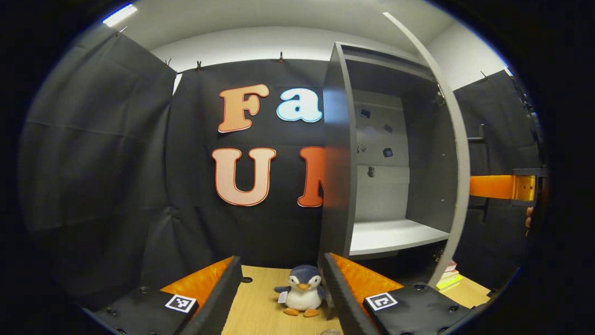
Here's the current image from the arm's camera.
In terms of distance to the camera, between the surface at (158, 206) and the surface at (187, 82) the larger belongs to the surface at (187, 82).
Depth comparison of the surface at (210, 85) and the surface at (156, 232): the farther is the surface at (210, 85).
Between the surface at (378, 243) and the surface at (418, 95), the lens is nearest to the surface at (378, 243).
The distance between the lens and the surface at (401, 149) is 67 centimetres.
